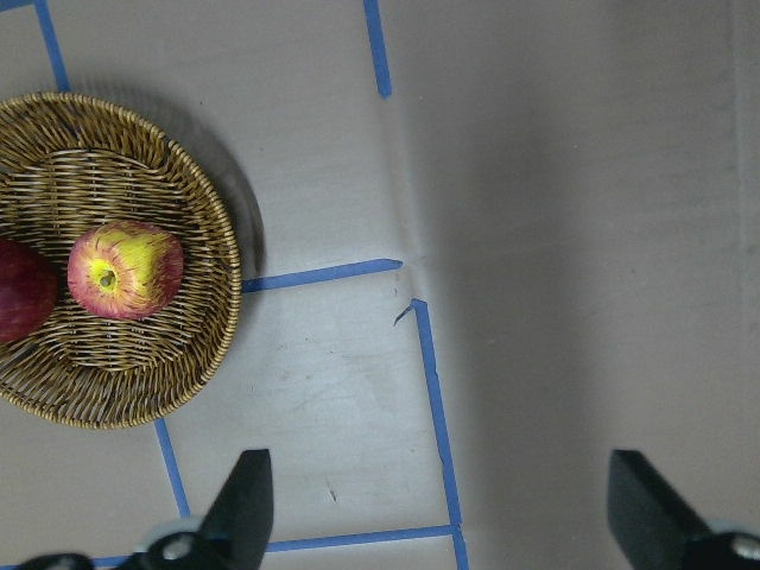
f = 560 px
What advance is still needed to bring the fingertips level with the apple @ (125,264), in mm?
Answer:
204 millimeters in the pointing direction.
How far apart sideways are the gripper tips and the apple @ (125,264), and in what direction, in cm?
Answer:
Something like 18.9 centimeters to the left.
